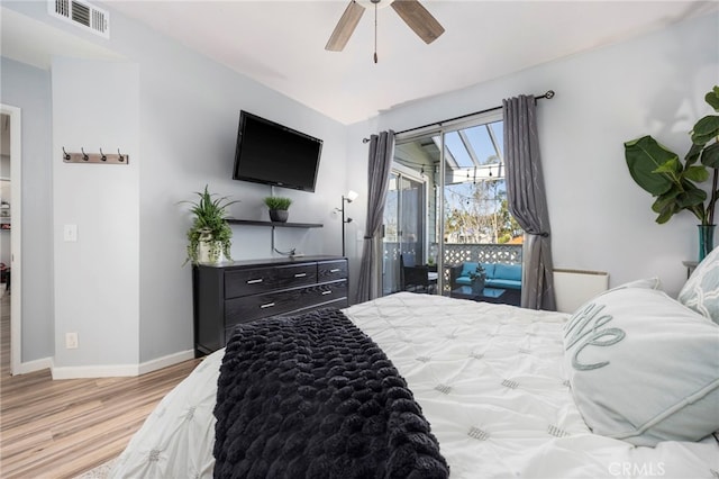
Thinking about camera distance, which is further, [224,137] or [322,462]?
[224,137]

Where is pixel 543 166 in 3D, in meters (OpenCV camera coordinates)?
(1.76, -0.69, 2.86)

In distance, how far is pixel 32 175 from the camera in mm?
2385

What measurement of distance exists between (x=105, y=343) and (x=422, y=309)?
244 centimetres

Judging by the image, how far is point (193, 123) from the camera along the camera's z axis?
2668mm

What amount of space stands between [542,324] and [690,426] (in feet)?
2.94

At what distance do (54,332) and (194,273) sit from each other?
3.39 ft

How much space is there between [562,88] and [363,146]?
232cm

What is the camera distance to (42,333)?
244cm

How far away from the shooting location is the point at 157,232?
2.43m

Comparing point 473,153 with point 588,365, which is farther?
point 473,153

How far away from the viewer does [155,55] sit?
2.42m

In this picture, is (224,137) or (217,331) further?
(224,137)

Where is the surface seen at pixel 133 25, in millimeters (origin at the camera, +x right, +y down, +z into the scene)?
(-1737, -1643, 2289)

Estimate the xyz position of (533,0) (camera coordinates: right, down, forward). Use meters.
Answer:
(1.22, -1.67, 2.09)

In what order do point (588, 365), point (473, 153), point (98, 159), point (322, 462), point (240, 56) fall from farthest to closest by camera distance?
1. point (473, 153)
2. point (240, 56)
3. point (98, 159)
4. point (588, 365)
5. point (322, 462)

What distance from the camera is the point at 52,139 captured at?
92.0 inches

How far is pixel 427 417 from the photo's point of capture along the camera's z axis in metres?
0.69

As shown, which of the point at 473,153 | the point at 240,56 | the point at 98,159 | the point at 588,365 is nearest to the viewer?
the point at 588,365

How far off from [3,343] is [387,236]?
418cm

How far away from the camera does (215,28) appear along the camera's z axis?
7.84 feet

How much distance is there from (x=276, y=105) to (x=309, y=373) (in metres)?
3.32

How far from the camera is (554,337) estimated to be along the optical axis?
1.23m
